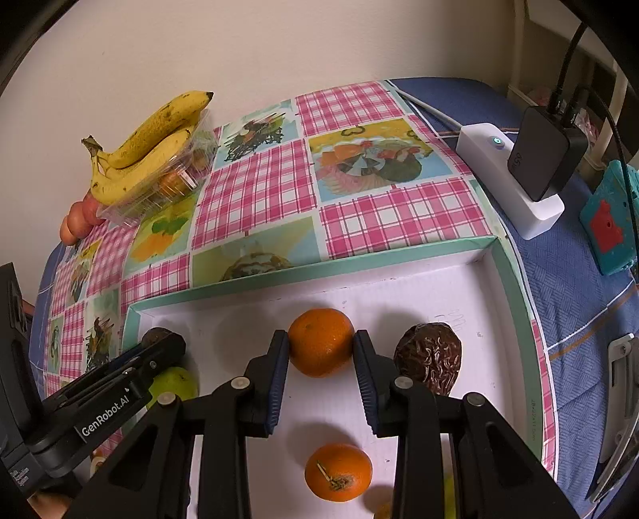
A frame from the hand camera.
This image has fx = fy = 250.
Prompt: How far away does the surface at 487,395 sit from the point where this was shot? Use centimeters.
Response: 10.8 centimeters

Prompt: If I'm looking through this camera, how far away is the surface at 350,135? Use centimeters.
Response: 22.9 centimeters

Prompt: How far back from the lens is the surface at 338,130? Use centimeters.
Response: 23.9 centimeters

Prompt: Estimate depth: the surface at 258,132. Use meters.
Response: 0.277 meters

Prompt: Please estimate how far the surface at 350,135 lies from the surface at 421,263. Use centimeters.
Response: 16.8 centimeters

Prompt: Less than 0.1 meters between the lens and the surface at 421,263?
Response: No

